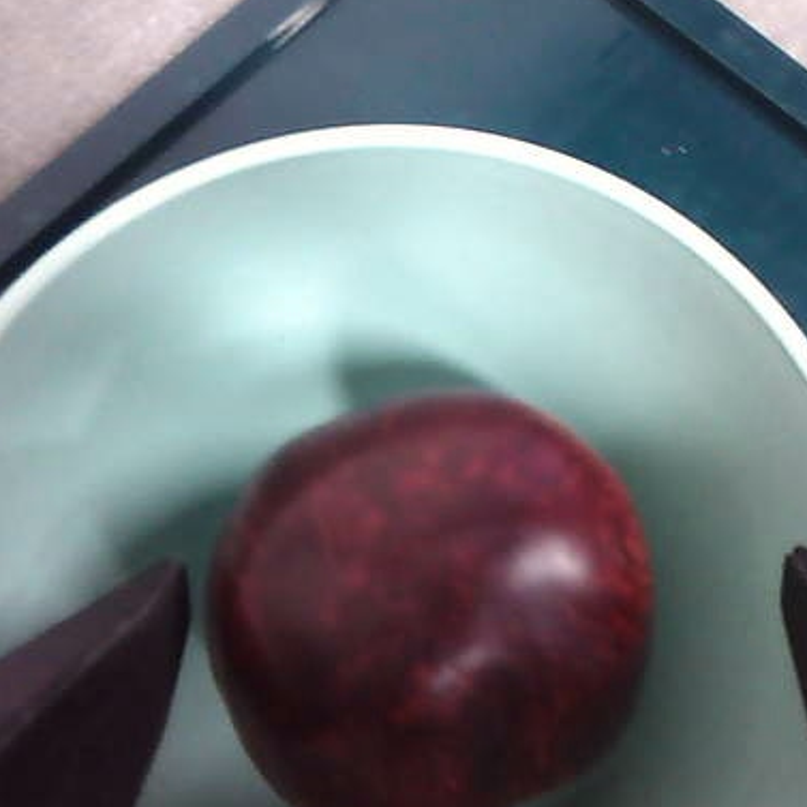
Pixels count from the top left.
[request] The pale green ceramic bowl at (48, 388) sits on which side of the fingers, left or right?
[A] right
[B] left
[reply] [B]
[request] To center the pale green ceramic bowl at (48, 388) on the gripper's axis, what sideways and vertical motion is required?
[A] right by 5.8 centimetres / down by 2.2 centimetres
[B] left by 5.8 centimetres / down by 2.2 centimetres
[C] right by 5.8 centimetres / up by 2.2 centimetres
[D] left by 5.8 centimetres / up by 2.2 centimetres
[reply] [D]
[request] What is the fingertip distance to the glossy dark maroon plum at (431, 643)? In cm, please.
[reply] 1.7 centimetres
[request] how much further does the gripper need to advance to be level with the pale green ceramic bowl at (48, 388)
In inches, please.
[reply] 0.5 inches
